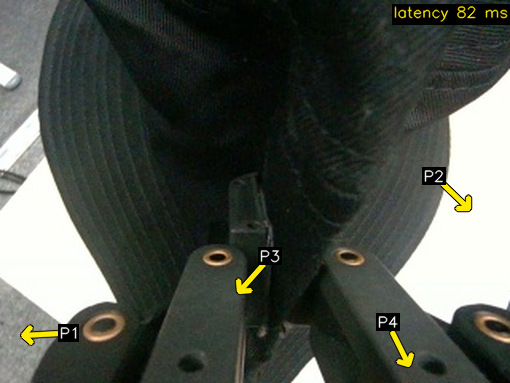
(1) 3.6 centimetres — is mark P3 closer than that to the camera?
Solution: No
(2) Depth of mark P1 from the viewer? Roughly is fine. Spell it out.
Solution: Ninety-eight centimetres
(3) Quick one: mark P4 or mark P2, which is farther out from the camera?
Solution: Mark P2
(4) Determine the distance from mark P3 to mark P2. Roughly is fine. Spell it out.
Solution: Forty-six centimetres
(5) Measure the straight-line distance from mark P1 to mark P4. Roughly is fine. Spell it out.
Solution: One hundred twenty-three centimetres
